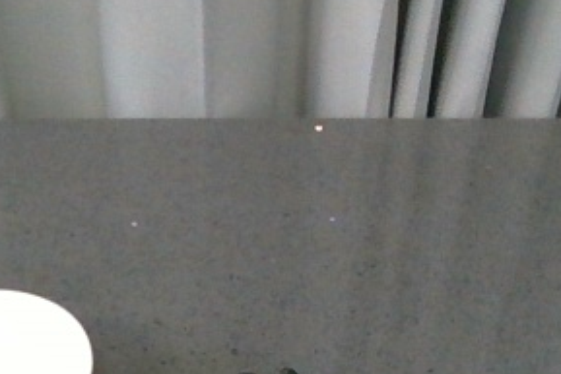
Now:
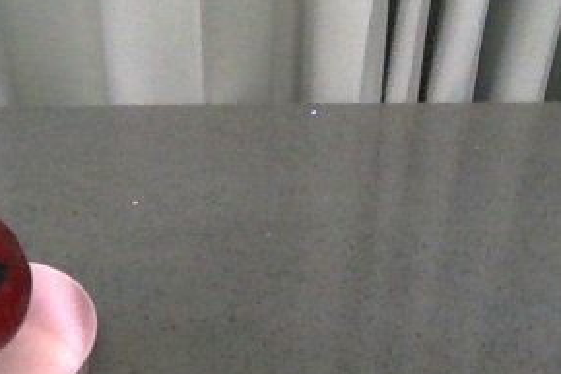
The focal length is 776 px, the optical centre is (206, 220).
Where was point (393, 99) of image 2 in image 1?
[401, 115]
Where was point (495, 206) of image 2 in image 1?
[508, 229]
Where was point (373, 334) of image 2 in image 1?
[383, 369]
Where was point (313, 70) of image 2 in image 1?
[318, 84]
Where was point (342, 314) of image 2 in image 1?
[350, 347]
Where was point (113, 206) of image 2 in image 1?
[111, 227]
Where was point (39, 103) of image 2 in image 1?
[36, 115]
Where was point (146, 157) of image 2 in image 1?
[146, 174]
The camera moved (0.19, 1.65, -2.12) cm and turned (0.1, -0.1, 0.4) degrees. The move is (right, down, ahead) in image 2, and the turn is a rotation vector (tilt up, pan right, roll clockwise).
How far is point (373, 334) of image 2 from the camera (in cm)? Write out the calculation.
In image 1: (383, 369)
Lens distortion: small
Without the rotation = (383, 369) rotated by (-0.1, 0.1, -0.4) degrees = (386, 369)
Parallax in y = 369 − 334 = 35 px
Pixels from centre = 369 − 220 = 149 px
Depth = (focal length × move down − pixels from centre × move ahead) / parallax = (776 × 1.65 − 149 × (-2.12)) / 35 = (1280.4 − (-315.88)) / 35 = 1596.28 / 35 = 45.6 cm
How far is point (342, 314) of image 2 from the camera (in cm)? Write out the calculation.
In image 1: (350, 347)
Lens distortion: small
Without the rotation = (350, 347) rotated by (-0.1, 0.1, -0.4) degrees = (352, 347)
Parallax in y = 347 − 314 = 33 px
Pixels from centre = 347 − 220 = 127 px
Depth = (focal length × move down − pixels from centre × move ahead) / parallax = (776 × 1.65 − 127 × (-2.12)) / 33 = (1280.4 − (-269.24)) / 33 = 1549.64 / 33 = 47.0 cm
